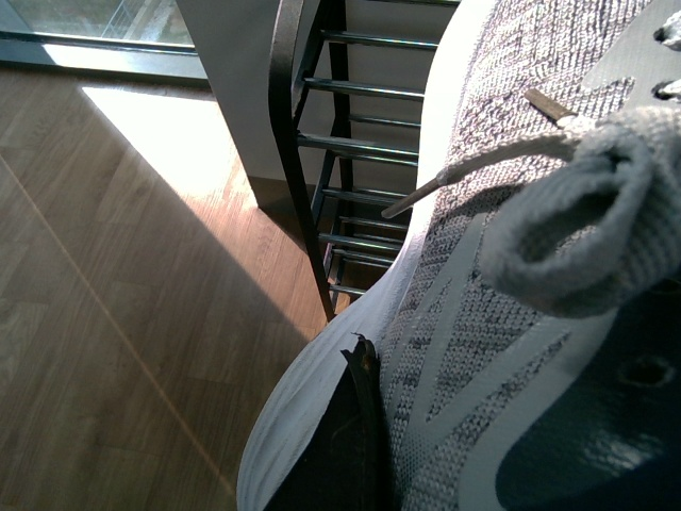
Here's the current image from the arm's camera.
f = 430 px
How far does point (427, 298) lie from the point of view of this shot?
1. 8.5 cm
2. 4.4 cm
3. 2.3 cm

1

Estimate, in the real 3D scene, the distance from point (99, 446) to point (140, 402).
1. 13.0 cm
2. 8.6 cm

2

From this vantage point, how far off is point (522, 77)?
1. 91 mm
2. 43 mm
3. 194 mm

1

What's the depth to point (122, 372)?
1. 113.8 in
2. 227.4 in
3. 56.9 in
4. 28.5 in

4

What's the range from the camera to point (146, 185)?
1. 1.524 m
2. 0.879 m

2

